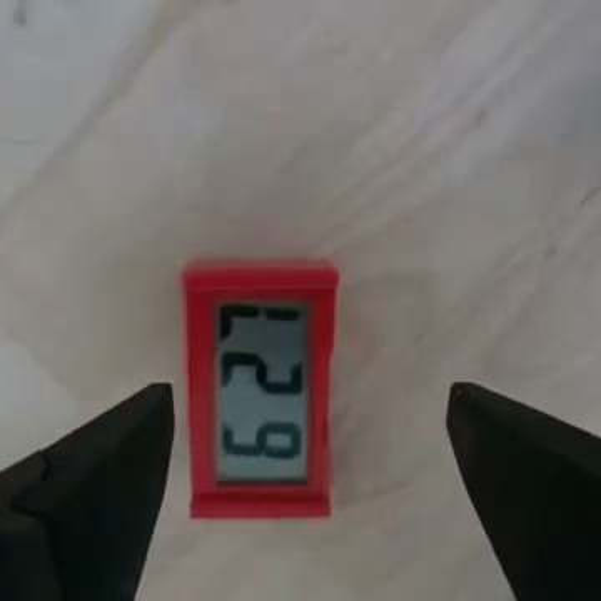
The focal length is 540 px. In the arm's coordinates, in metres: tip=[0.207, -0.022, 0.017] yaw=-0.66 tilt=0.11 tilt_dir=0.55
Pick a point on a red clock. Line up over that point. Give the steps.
Red clock: at (257, 388)
Where the gripper would land: (300, 377)
Offset right in the image ≈ -0.010 m
Offset up in the image ≈ -0.002 m
Image right, in the arm's axes = (cos(yaw), sin(yaw)) = (cos(-0.66), sin(-0.66)) = (0.790, -0.613)
Image up, in the arm's axes = (-sin(yaw), cos(yaw)) = (0.613, 0.790)
Move = offset right × image right + offset up × image up = -0.010 × (0.790, -0.613) + (-0.002) × (0.613, 0.790) = (-0.009, 0.005) m
Target = tip + move = (0.207, -0.022) + (-0.009, 0.005) = (0.198, -0.017) m
Length of the move = √((-0.009)² + 0.005²) = 0.010 m
Lined up before moving (within 0.02 m)? 0.010 < 0.02, so yes
